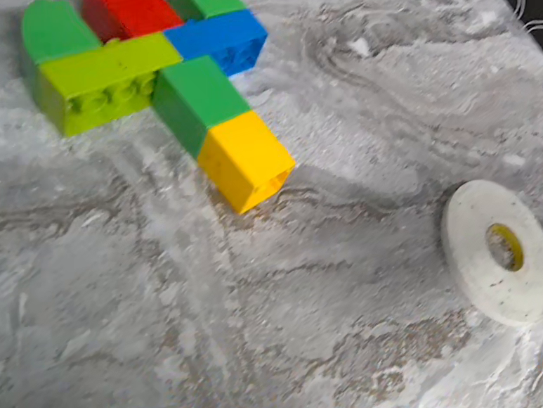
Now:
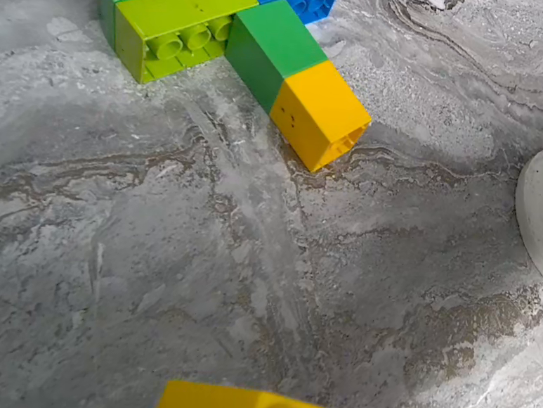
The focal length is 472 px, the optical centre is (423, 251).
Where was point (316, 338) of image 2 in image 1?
[246, 372]
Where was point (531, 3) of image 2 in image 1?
[452, 49]
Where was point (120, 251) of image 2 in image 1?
[43, 300]
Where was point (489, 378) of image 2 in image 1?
[418, 399]
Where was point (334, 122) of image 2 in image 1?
[259, 167]
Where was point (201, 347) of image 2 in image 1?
[128, 389]
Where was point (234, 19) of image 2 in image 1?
[159, 74]
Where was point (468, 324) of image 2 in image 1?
[397, 350]
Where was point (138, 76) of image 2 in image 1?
[63, 130]
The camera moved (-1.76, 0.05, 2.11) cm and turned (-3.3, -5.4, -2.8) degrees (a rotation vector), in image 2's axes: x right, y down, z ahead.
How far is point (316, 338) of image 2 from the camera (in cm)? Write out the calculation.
Match in image 1: (246, 372)
Lens distortion: small, but non-square pixels can throw off triangulation
Depth by eye ≈ 23.5 cm
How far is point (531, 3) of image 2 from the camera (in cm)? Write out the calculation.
Match in image 1: (452, 49)
Lens distortion: small, but non-square pixels can throw off triangulation
Depth by eye ≈ 45.0 cm
